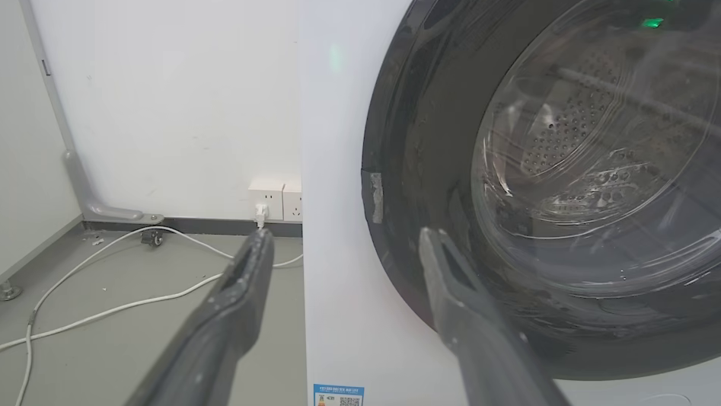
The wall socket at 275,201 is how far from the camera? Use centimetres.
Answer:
About 105.2 cm
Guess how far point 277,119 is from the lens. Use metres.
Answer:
About 0.963 m
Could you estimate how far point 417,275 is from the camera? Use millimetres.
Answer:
About 355 mm
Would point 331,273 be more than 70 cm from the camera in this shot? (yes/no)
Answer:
No
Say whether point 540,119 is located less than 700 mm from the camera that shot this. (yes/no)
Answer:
Yes
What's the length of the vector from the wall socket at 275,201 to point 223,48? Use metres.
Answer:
About 0.406 m
